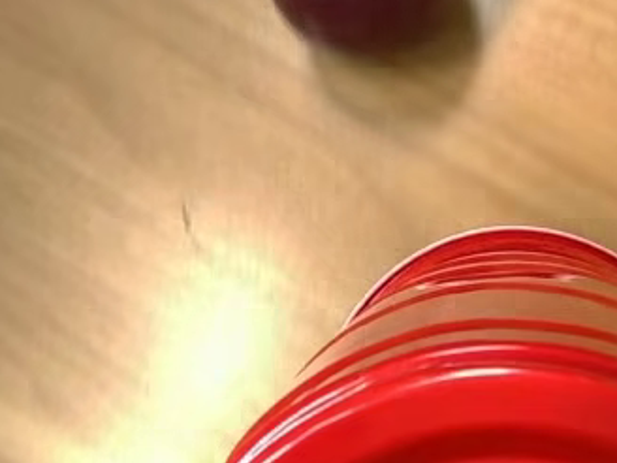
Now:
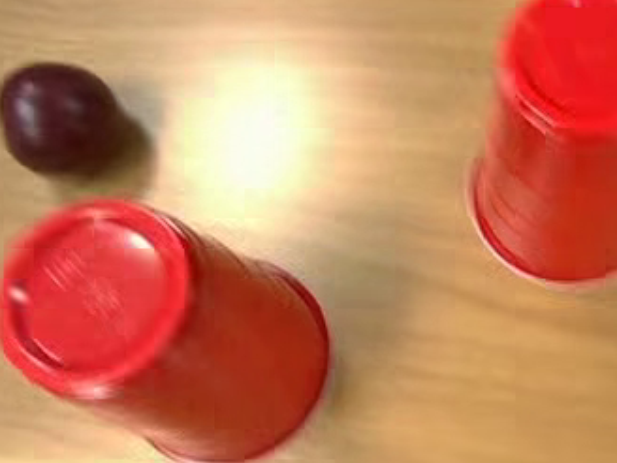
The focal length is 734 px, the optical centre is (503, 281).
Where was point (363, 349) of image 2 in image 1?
out of view
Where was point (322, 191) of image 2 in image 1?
out of view
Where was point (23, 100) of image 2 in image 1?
out of view
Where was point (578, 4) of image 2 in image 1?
out of view
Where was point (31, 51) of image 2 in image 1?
out of view
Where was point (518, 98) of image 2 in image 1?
out of view
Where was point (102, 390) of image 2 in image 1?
out of view
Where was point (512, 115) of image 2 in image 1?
out of view
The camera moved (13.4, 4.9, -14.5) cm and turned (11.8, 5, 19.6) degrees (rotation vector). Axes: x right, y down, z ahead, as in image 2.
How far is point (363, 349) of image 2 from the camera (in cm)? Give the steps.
In image 1: out of view, so can't triangulate
Depth by eye ≈ 33.4 cm
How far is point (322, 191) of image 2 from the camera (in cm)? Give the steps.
In image 1: out of view, so can't triangulate
Depth by eye ≈ 35.6 cm
